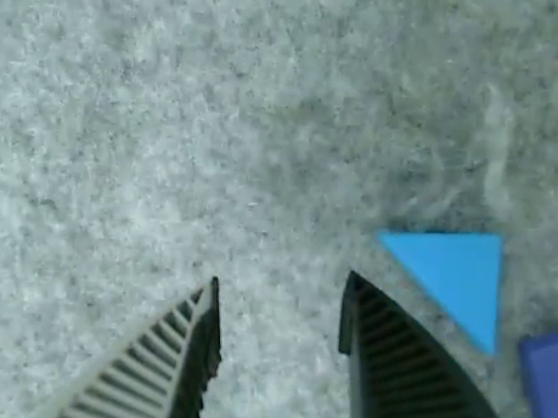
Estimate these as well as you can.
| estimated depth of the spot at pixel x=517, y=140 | 15.1 cm |
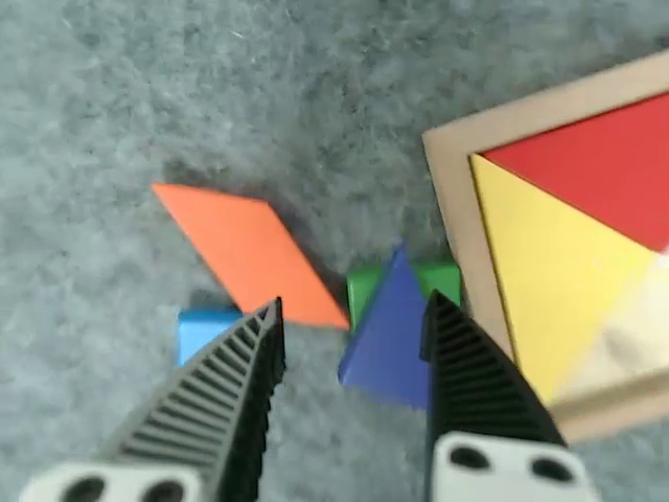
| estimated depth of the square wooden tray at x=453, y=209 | 14.3 cm |
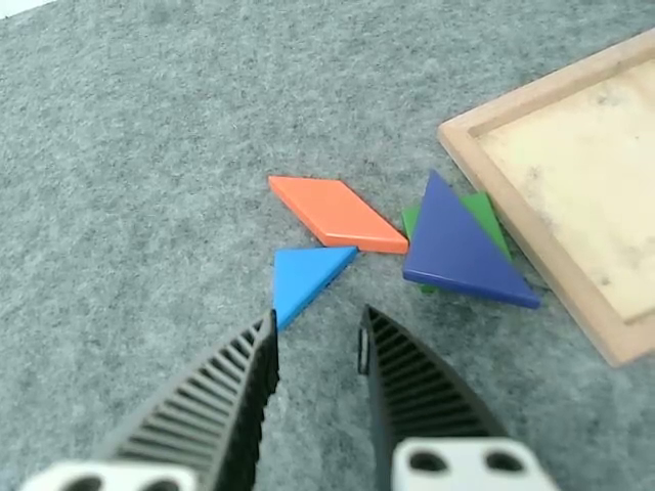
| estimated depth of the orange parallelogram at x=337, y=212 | 19.0 cm |
